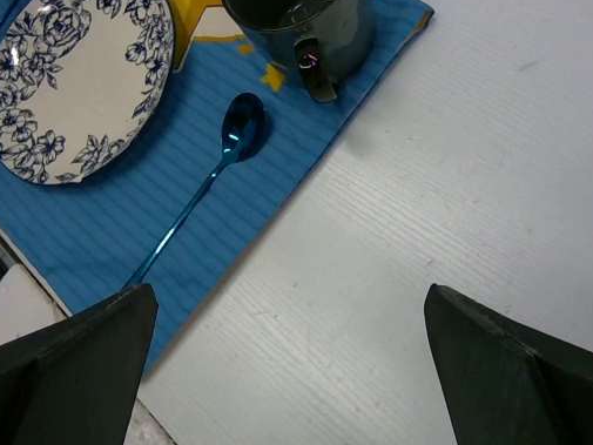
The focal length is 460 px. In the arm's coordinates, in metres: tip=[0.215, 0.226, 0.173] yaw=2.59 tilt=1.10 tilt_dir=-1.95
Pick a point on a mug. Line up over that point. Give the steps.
Mug: at (297, 0)
Going straight down, the gripper lands at: (374, 310)
Gap right in the picture ≈ -0.045 m
Gap up in the picture ≈ 0.237 m
Picture right, in the arm's axes = (cos(yaw), sin(yaw)) = (cos(2.59), sin(2.59)) = (-0.852, 0.524)
Picture up, in the arm's axes = (-sin(yaw), cos(yaw)) = (-0.524, -0.852)
Move = gap right × picture right + gap up × picture up = -0.045 × (-0.852, 0.524) + 0.237 × (-0.524, -0.852) = (-0.086, -0.226) m
Target = tip + move = (0.215, 0.226) + (-0.086, -0.226) = (0.129, 0.000) m
Distance to move = √((-0.086)² + (-0.226)²) = 0.242 m
Lined up to begin with (within 0.02 m)? 0.242 ≥ 0.02, so no
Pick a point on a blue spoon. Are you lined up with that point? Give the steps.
Blue spoon: at (242, 129)
Going straight down, the gripper lands at: (374, 310)
Gap right in the picture ≈ -0.087 m
Gap up in the picture ≈ 0.131 m
Picture right, in the arm's axes = (cos(yaw), sin(yaw)) = (cos(2.59), sin(2.59)) = (-0.852, 0.524)
Picture up, in the arm's axes = (-sin(yaw), cos(yaw)) = (-0.524, -0.852)
Move = gap right × picture right + gap up × picture up = -0.087 × (-0.852, 0.524) + 0.131 × (-0.524, -0.852) = (0.005, -0.157) m
Target = tip + move = (0.215, 0.226) + (0.005, -0.157) = (0.220, 0.069) m
Distance to move = √(0.005² + (-0.157)²) = 0.157 m
Lined up (within 0.02 m)? 0.157 ≥ 0.02, so no
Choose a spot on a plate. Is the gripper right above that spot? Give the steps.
Plate: at (81, 65)
Going straight down, the gripper lands at: (374, 310)
Gap right in the picture ≈ -0.259 m
Gap up in the picture ≈ 0.230 m
Picture right, in the arm's axes = (cos(yaw), sin(yaw)) = (cos(2.59), sin(2.59)) = (-0.852, 0.524)
Picture up, in the arm's axes = (-sin(yaw), cos(yaw)) = (-0.524, -0.852)
Move = gap right × picture right + gap up × picture up = -0.259 × (-0.852, 0.524) + 0.230 × (-0.524, -0.852) = (0.100, -0.332) m
Target = tip + move = (0.215, 0.226) + (0.100, -0.332) = (0.315, -0.106) m
Distance to move = √(0.100² + (-0.332)²) = 0.347 m
Lined up (within 0.02 m)? 0.347 ≥ 0.02, so no
